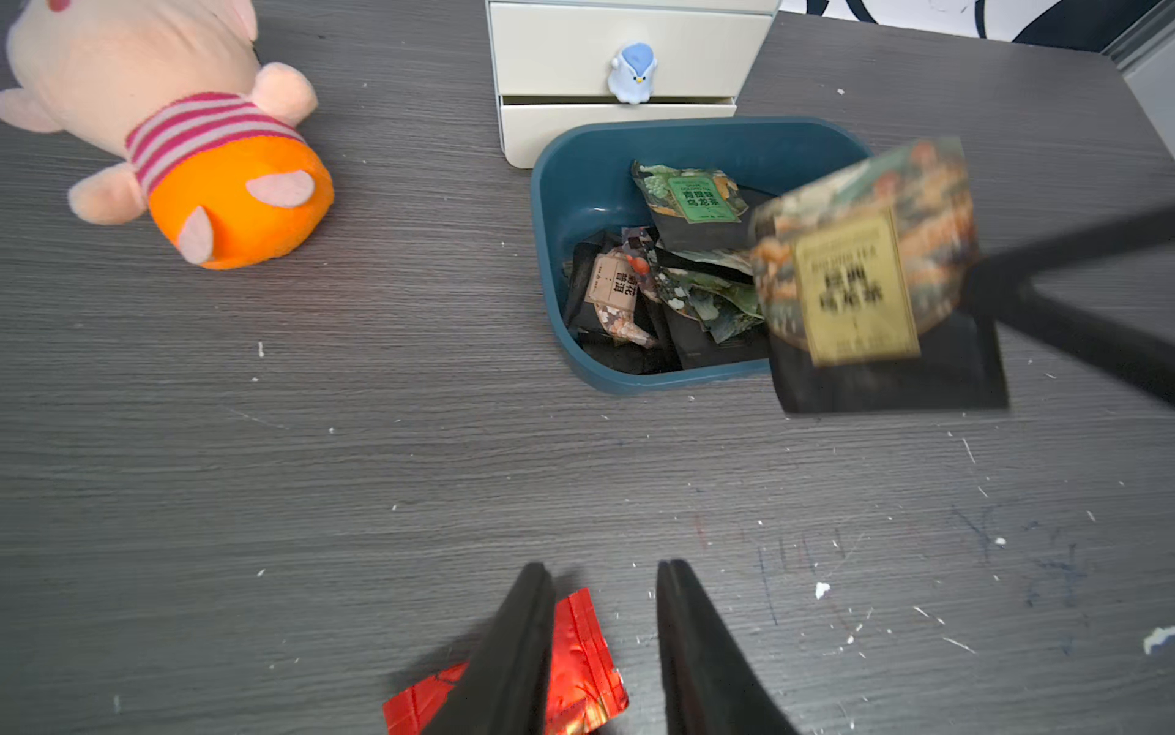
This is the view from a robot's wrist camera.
What's the physical length of the yellow-labelled tea bag at <859, 280>? (Unit: m) Answer in a sentence.

Lengthwise, the yellow-labelled tea bag at <859, 280> comes in at around 0.049 m.

Which is nearer to us in this shot, the red bag at <579, 661> or the yellow-labelled tea bag at <859, 280>? Answer in a sentence.

The red bag at <579, 661> and the yellow-labelled tea bag at <859, 280> differ in depth, and the closer of them is the yellow-labelled tea bag.

What distance separates the red bag at <579, 661> from the yellow-labelled tea bag at <859, 280>? (Unit: m) Answer in a sentence.

The 3D distance between the red bag at <579, 661> and the yellow-labelled tea bag at <859, 280> comes to 0.203 m.

